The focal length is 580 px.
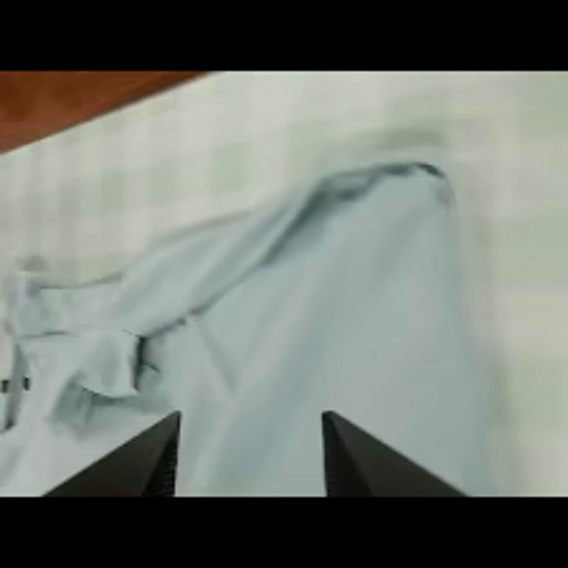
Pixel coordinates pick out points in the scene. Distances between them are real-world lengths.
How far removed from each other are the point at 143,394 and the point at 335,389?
209 millimetres

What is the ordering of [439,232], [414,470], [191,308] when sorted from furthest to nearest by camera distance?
[191,308] → [439,232] → [414,470]

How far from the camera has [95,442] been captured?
0.60 metres

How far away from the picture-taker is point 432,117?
353 millimetres

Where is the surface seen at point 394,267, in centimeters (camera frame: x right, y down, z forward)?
(9.6, -3.1, 37.7)

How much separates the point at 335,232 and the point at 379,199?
0.04 meters

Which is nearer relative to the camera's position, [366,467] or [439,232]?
[366,467]

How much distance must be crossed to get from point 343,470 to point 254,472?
29.7 centimetres

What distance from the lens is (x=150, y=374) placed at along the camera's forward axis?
0.54 meters

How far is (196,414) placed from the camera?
49.4 cm

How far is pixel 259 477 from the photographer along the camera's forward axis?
45.1cm

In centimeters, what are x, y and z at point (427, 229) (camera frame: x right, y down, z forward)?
(11.2, -5.4, 36.1)

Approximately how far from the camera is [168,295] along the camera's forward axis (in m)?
0.51

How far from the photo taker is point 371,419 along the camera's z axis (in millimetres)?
388

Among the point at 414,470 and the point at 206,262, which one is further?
the point at 206,262

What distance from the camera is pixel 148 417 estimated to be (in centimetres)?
53.9

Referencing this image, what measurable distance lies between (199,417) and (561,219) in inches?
12.14

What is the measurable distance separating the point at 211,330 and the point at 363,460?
13.34 inches

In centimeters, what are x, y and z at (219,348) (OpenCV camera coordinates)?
(-2.2, 2.7, 47.8)

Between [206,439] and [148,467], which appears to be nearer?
[148,467]

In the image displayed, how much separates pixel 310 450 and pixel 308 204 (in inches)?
7.00

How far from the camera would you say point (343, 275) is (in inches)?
15.80

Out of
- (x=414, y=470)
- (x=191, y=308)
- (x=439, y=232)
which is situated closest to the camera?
(x=414, y=470)
